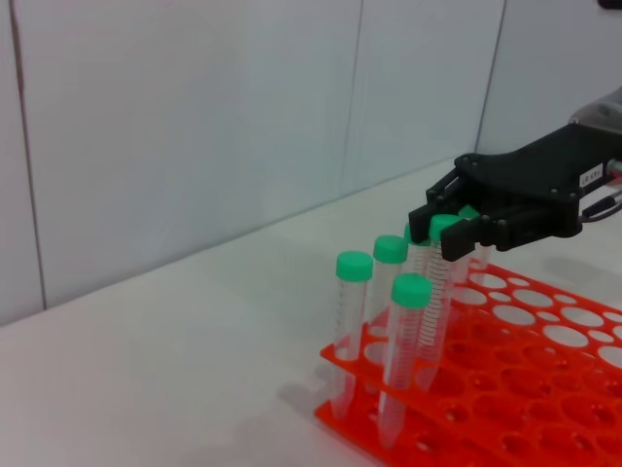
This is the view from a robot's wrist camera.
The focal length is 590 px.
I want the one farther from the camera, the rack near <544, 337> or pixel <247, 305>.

pixel <247, 305>

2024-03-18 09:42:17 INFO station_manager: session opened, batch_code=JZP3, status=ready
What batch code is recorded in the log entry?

JZP3

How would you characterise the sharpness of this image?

The image is somewhat soft, with little fine detail.

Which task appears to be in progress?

Placing or removing tubes in a rack

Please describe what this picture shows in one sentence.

A black gripper holds a clear, green-capped tube at a red rack containing several similar tubes, on a white surface beside pale panels.

